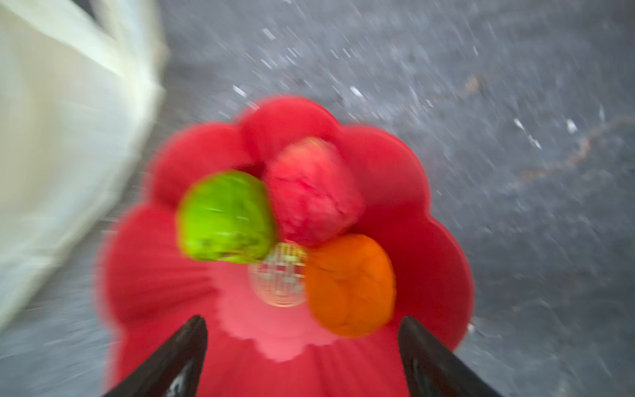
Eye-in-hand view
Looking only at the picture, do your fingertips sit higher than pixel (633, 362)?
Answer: Yes
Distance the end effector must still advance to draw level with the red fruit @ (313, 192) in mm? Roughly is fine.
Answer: 71 mm
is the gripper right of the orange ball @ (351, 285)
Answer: No
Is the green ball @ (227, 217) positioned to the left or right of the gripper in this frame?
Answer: Left
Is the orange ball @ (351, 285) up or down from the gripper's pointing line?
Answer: Down
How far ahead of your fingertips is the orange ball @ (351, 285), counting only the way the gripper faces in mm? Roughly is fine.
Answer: 45 mm
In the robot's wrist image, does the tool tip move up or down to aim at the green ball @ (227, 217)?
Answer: Up
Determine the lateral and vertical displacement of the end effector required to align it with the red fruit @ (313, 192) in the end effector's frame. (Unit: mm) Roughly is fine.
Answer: Right 7 mm, then up 25 mm
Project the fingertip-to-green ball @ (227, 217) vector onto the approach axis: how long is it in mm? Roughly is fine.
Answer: 65 mm
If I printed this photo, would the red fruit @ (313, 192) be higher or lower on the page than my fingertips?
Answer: Higher
